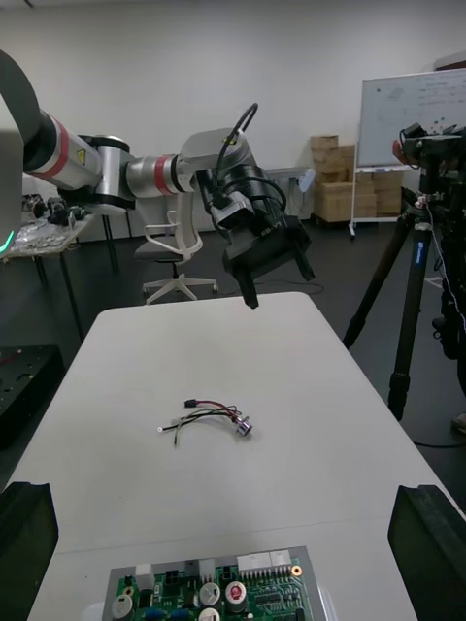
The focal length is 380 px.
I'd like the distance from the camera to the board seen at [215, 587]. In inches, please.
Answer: 13.0 in
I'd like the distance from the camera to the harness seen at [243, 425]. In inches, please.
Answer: 29.1 in
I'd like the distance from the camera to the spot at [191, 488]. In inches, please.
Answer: 24.9 in
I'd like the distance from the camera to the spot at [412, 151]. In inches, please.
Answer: 39.3 in
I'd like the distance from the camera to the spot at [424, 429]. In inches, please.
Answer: 72.5 in
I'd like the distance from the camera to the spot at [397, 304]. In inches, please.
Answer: 118.3 in
